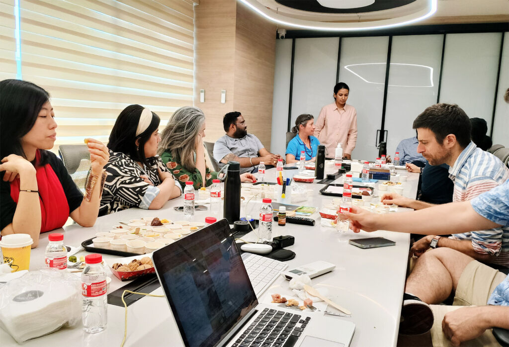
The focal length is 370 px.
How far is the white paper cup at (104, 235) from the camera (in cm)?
144.3
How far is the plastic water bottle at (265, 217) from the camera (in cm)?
153.9
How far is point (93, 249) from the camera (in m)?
1.357
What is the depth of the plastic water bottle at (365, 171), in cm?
324.8
